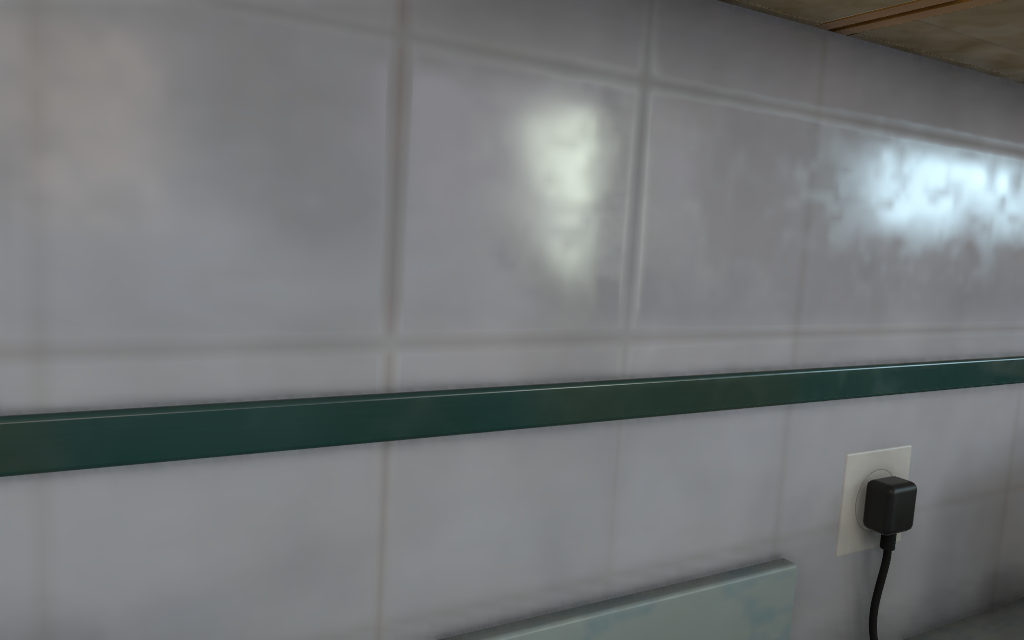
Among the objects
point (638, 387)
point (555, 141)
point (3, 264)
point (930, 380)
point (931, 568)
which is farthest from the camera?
point (931, 568)

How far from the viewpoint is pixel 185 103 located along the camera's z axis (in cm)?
32.7

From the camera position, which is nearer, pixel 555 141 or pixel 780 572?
pixel 555 141

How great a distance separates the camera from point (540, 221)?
422 millimetres

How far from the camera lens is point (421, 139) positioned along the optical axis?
382 millimetres

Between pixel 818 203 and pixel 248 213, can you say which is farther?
pixel 818 203

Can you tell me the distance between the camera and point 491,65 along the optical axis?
396mm

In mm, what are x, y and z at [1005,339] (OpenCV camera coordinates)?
(434, 17, 675)

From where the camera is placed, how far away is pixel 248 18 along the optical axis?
335 mm

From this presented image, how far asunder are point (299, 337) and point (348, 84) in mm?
121

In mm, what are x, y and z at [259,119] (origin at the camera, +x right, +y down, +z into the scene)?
(-113, -89, 343)

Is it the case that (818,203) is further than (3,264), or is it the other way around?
(818,203)

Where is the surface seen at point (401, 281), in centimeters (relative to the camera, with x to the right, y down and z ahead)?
(-5.6, -1.9, 38.6)

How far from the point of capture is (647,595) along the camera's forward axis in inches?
19.20

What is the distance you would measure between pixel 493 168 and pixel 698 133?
14.5cm

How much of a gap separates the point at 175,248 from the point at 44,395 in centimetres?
7.9

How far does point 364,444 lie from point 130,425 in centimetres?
10.8

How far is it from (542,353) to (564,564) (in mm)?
132

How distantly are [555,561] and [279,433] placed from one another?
190 mm

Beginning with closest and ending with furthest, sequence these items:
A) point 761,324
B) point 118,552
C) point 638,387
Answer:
point 118,552
point 638,387
point 761,324

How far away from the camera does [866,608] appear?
2.041 feet

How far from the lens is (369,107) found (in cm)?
36.7

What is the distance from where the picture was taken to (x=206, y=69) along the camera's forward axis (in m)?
0.330
